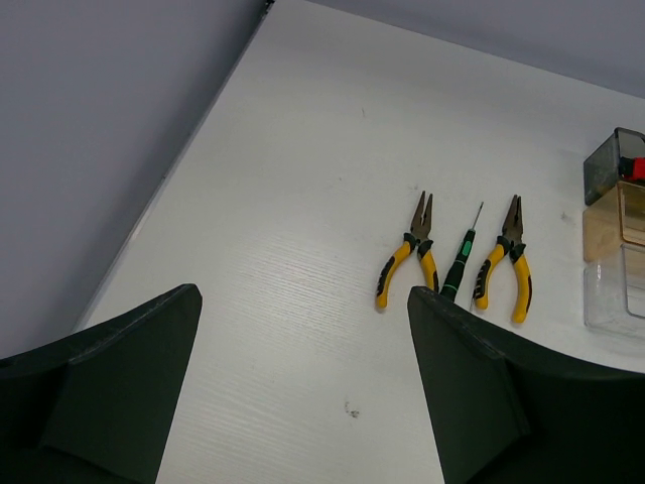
The surface at 60,100 appears at a camera distance of 33.7 cm.
The estimated depth of the surface at 103,263 from the camera is 46.1 cm.
From the surface at 535,251 to the surface at 103,263 it is 51.2 cm.
The direct distance between the surface at 272,203 and the surface at 23,362 works out to 40.4 cm.
The distance from the camera to the surface at 272,203 is 47.2 cm.
The surface at 350,54 and the surface at 321,378 differ in depth, and the closer of them is the surface at 321,378.
The z-distance from the camera to the surface at 535,251 is 46.6 cm.
The surface at 23,362 lies at roughly 7.5 cm from the camera.
